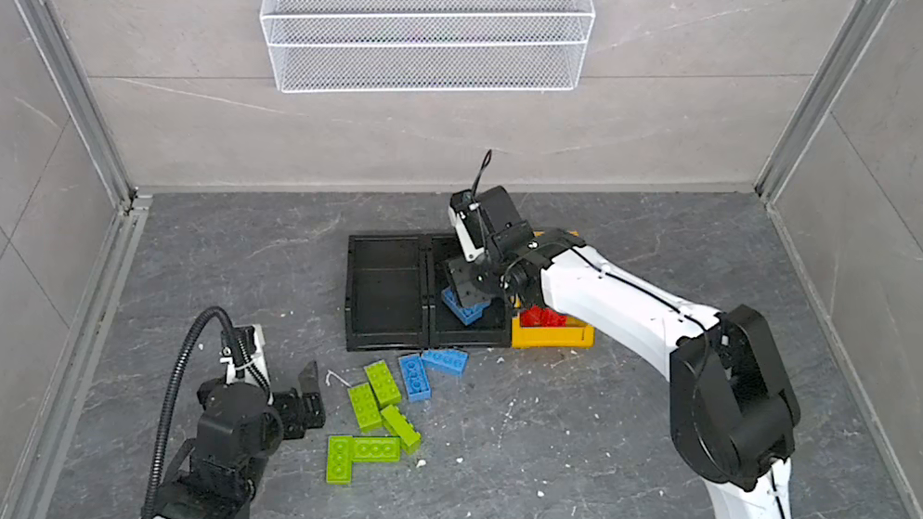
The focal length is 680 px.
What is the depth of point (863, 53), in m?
1.029
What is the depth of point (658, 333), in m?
0.584
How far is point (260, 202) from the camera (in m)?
1.220
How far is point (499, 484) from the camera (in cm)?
89.1
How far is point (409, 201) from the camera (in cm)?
122.2
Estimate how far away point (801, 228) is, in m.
1.205
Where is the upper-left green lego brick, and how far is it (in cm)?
(369, 416), 93.4 cm
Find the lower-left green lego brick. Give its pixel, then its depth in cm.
(339, 449), 91.4 cm
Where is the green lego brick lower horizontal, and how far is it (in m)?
(362, 449), 0.916 m
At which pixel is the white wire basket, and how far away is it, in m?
(472, 39), 0.958 m
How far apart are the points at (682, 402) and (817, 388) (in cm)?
55.9
